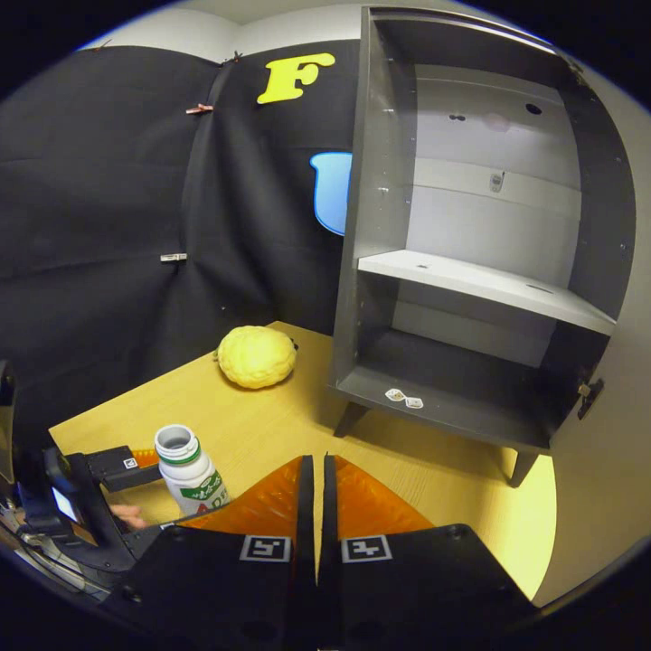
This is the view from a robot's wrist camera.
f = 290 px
- Before I do anything, I need to know how wide the bumpy yellow fruit at (258, 351) is. Use cm.
- about 18.3 centimeters
- What's the distance from my viewpoint to the bumpy yellow fruit at (258, 351) (cm)?
- about 63.0 centimeters
